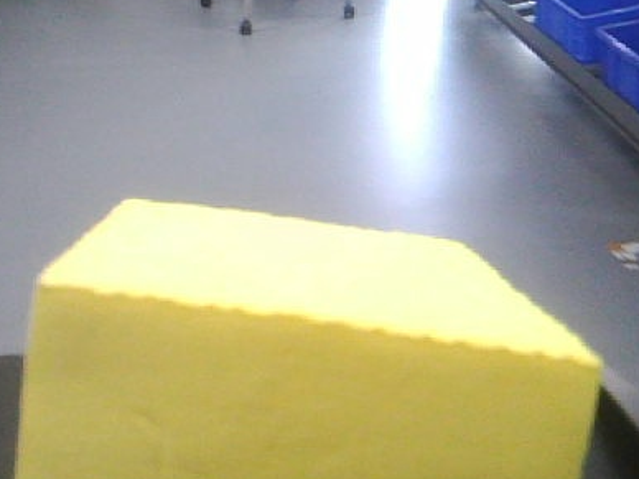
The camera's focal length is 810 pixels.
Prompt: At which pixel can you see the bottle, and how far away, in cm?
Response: I can't tell, because I don't see any bottle.

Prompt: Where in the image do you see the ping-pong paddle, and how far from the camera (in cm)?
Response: I don't see the ping-pong paddle anywhere in the frame.

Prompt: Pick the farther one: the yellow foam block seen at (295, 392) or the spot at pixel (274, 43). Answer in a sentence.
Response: The more distant is the spot at pixel (274, 43).

